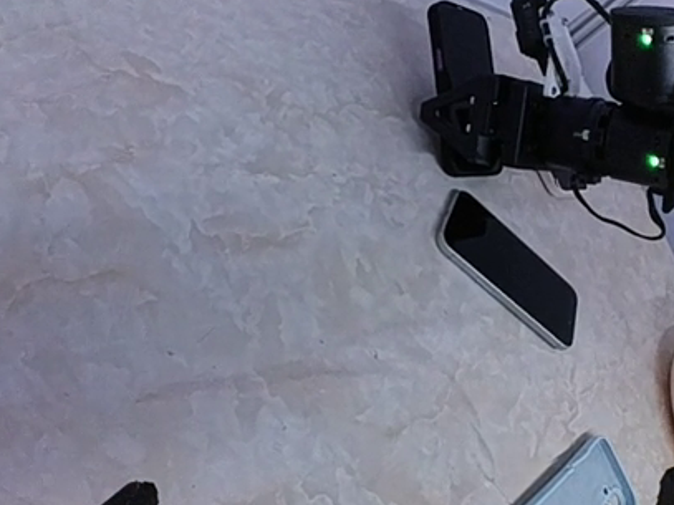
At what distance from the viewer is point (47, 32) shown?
0.312 m

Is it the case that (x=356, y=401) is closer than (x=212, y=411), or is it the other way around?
(x=212, y=411)

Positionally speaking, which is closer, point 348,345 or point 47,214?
point 47,214

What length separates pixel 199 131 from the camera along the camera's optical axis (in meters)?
0.347

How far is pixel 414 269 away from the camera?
39.7 centimetres

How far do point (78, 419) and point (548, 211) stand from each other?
17.80 inches

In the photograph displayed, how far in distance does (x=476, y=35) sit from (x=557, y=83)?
0.109 meters

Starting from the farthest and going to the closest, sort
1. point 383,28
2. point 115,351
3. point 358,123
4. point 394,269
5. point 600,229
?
point 600,229 > point 383,28 > point 358,123 > point 394,269 > point 115,351

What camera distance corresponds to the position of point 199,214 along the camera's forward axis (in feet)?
1.055

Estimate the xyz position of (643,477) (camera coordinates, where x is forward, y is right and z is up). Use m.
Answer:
(0.436, 0.262, -0.201)

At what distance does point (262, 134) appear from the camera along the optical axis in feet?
1.232

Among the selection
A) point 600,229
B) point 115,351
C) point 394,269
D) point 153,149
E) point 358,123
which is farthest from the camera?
point 600,229

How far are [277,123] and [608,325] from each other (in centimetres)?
35.7

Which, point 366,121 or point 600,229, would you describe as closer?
point 366,121

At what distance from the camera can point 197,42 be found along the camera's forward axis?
379mm

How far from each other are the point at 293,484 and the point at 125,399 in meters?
0.093

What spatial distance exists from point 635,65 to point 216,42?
0.285 m

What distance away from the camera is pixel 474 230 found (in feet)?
1.452

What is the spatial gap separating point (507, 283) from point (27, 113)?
1.154ft

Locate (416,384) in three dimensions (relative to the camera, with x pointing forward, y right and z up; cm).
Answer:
(35.1, 4.8, -8.2)

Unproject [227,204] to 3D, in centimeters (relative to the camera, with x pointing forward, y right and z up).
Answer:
(33.5, -6.3, 2.7)

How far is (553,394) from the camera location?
0.418 meters

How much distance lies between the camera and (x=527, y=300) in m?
0.442
